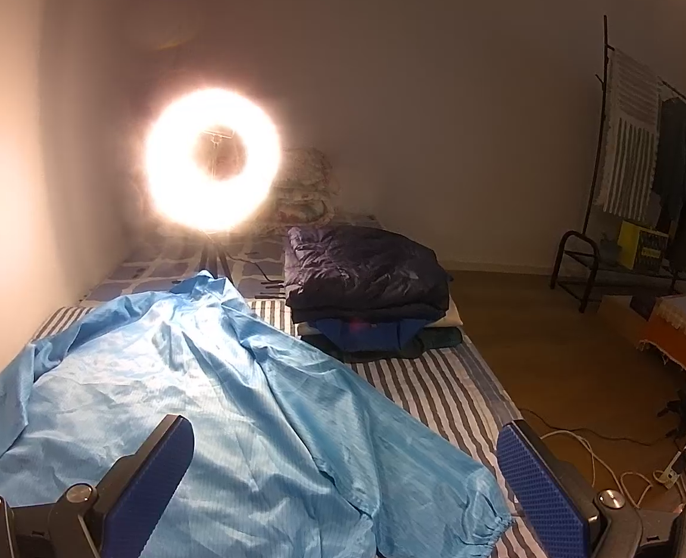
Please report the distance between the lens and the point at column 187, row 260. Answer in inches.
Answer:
Maybe 40.9 inches.
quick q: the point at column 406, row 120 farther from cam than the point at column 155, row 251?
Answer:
Yes.
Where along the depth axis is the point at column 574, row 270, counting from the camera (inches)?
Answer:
75.5 inches or so.
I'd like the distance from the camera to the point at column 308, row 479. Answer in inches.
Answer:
Looks like 13.1 inches.
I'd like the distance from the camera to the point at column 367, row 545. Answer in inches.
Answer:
Roughly 10.6 inches from the viewpoint.
